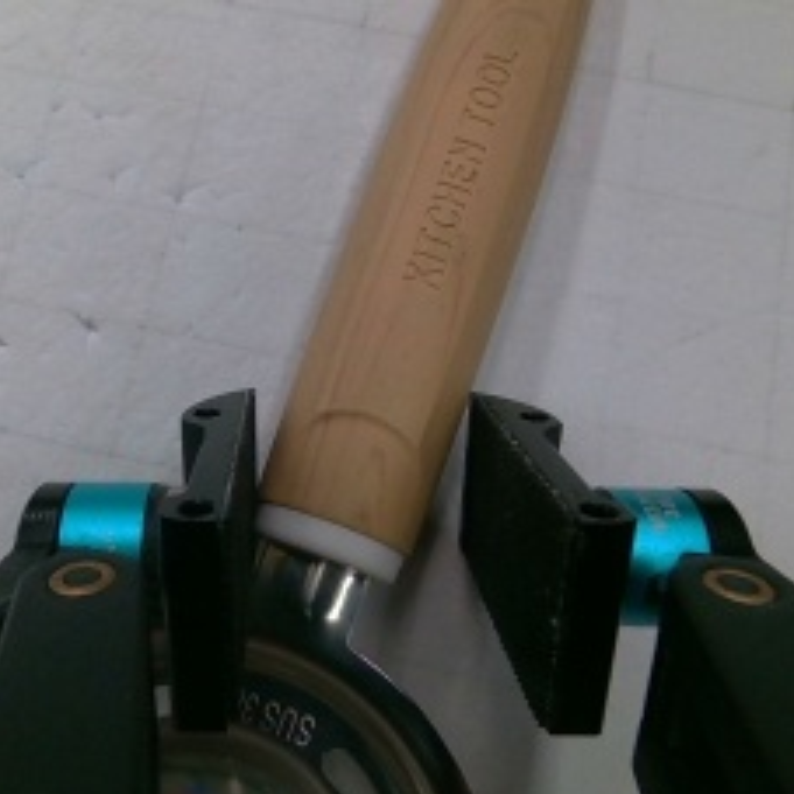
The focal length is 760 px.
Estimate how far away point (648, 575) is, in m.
0.073
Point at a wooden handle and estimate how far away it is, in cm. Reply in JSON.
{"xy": [424, 264], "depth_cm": 9.8}
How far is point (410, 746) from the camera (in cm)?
8.0
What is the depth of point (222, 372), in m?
0.115
